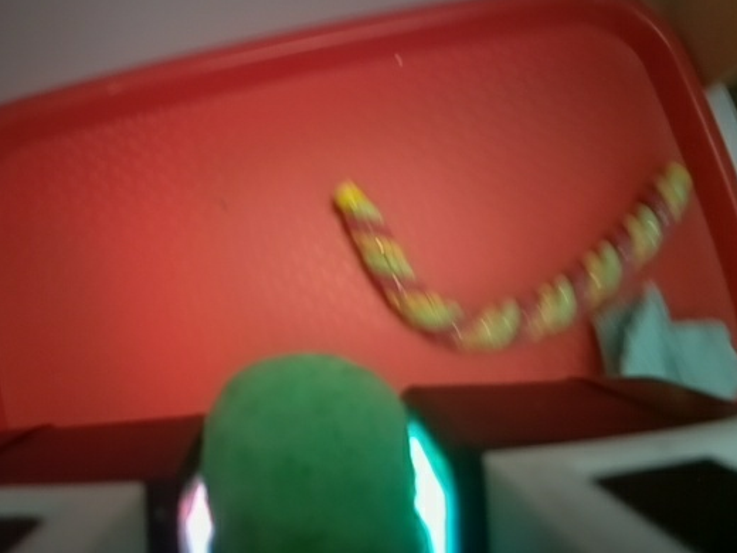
Q1. Find the depth of the point at (70, 141). In centimetres, please.
A1. 23.7

Q2. Give me the range from the camera to the point at (318, 118). In centimetres, please.
A2. 25.6

Q3. Can you tell me which is farther away, the point at (594, 118) or the point at (31, 275)?
A3. point at (594, 118)

Q4. Determine whether the point at (703, 217) or the point at (245, 335) is closer to the camera.
A4. point at (245, 335)

Q5. Let me know the depth of the point at (102, 187). In centimetres, please.
A5. 23.7

Q6. Between the point at (318, 118) and the point at (245, 335), how far is it (centimetres)?
A6. 12.5

